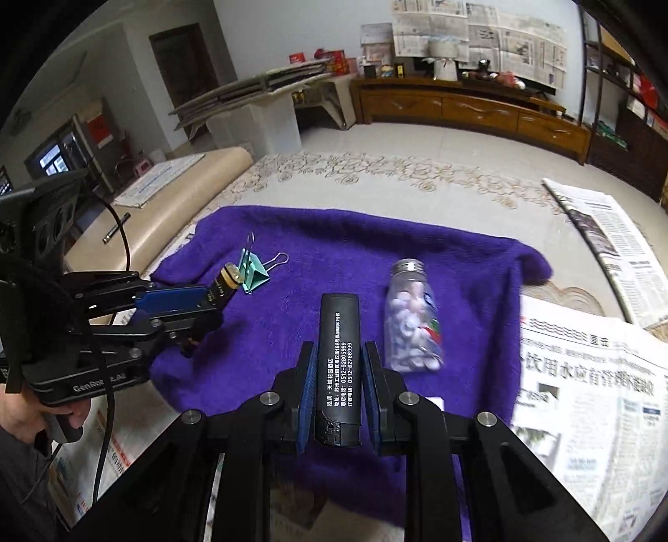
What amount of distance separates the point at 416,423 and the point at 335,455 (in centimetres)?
10.6

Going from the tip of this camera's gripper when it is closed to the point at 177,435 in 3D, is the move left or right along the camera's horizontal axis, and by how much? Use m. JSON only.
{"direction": "left", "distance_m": 0.046}

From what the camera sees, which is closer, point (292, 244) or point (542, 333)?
point (542, 333)

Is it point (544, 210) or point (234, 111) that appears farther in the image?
point (234, 111)

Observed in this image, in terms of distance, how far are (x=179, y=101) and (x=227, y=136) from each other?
251.6 centimetres

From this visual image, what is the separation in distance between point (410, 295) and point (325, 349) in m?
0.078

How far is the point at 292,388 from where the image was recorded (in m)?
0.082

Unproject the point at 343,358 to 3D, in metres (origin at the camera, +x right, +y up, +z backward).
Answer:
(0.002, -0.035, -0.117)

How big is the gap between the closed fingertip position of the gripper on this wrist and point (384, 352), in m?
0.060

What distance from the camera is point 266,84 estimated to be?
0.888 meters

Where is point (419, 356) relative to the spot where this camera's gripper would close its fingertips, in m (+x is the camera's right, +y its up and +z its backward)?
(0.051, -0.010, -0.028)

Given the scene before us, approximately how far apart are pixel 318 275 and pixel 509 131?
6.291ft

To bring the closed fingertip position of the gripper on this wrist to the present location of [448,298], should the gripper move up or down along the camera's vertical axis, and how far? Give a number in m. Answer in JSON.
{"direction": "up", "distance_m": 0.026}

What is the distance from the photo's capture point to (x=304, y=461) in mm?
139

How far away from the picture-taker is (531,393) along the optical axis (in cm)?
13.7

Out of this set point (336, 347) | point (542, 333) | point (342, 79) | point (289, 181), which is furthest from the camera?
point (342, 79)

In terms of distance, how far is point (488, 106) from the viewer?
121.5cm

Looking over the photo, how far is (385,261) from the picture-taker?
0.763 feet

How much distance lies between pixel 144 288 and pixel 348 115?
201.7 cm

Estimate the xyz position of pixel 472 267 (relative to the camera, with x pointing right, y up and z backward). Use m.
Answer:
(0.111, 0.015, -0.194)

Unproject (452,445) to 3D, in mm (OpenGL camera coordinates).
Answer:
(34, -48, -60)

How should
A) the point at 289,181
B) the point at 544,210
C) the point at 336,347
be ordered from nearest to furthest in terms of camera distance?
the point at 336,347 < the point at 544,210 < the point at 289,181

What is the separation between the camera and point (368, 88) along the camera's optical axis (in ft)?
4.970

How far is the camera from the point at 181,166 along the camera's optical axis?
0.465 meters

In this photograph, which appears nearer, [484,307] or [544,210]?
[484,307]

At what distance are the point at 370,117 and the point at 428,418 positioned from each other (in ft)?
6.949

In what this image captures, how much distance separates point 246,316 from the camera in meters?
0.222
